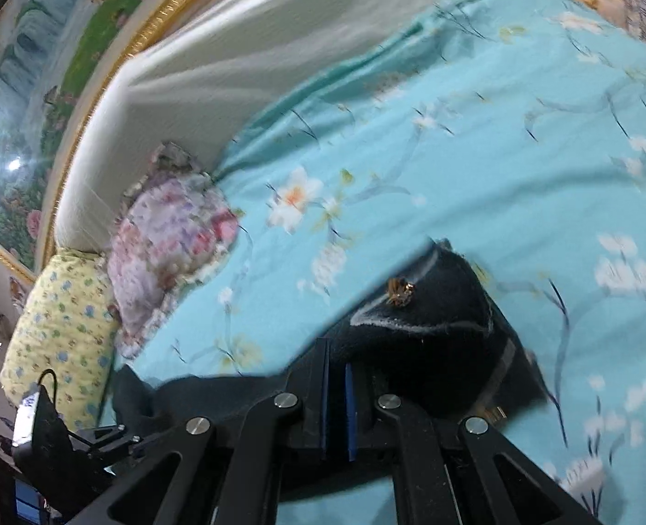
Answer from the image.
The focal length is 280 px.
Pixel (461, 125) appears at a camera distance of 9.0 in.
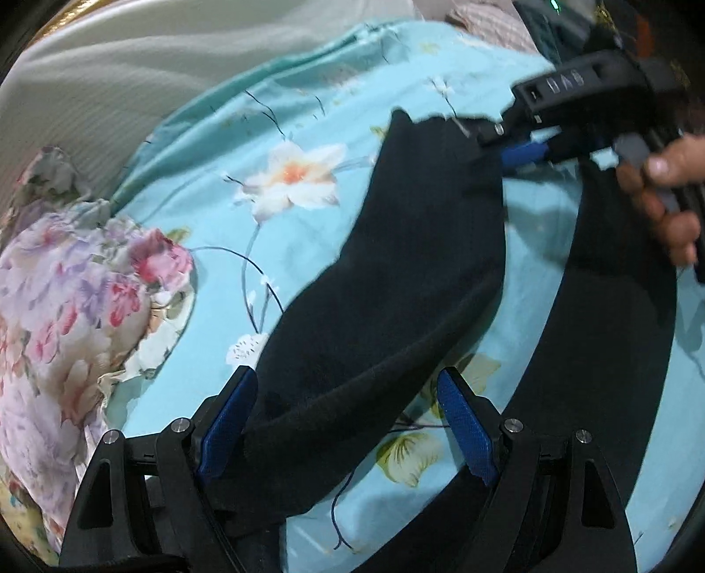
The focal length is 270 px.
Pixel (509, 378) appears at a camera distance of 4.8 in.
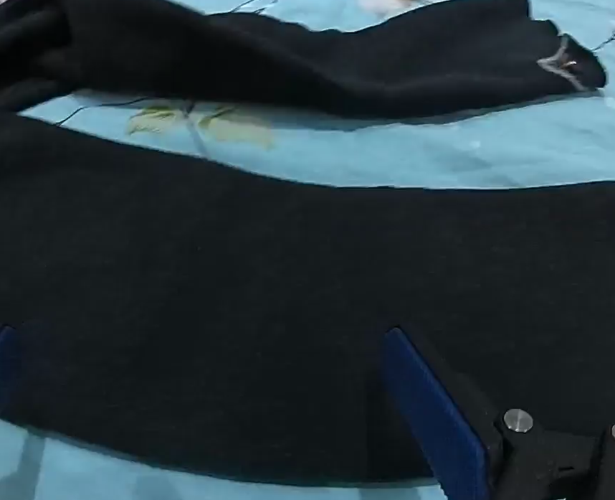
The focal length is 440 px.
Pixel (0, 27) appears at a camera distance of 9.5 in.
